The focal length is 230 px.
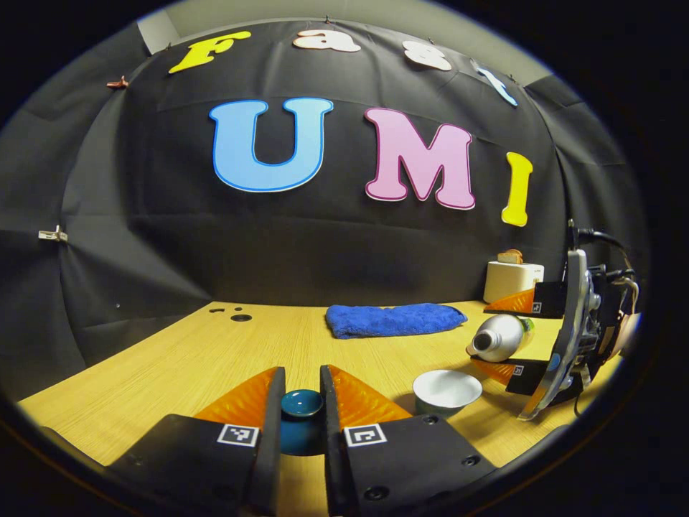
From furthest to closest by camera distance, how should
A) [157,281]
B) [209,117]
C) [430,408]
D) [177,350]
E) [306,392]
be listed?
[157,281] → [209,117] → [177,350] → [430,408] → [306,392]

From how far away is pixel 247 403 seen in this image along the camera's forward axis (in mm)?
77

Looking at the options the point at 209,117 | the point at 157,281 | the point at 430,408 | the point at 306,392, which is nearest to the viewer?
the point at 306,392

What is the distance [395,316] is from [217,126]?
0.73 m

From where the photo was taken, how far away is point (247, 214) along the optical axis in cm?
55.3

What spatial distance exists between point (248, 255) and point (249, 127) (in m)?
0.41

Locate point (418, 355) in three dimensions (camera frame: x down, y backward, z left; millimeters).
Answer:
(197, -374, -144)

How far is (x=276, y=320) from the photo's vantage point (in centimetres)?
54.2

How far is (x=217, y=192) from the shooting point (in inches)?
20.19

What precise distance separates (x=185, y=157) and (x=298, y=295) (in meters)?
0.56

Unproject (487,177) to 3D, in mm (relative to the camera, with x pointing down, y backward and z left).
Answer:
(-313, -637, -507)

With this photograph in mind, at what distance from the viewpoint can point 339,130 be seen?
54.3 centimetres

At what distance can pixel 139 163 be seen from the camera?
0.41m

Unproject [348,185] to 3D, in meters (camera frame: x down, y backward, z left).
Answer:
(-0.218, -0.583, -0.016)

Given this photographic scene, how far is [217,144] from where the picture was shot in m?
0.47

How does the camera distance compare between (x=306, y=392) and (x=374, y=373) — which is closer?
(x=306, y=392)

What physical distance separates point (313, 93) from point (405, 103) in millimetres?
287

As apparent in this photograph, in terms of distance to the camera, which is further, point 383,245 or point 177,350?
point 383,245

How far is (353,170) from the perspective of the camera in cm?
57.5

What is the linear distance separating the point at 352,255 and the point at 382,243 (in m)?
0.09

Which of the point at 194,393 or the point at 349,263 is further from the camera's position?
the point at 349,263

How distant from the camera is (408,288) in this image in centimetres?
69.5

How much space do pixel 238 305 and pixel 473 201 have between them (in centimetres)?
82.7
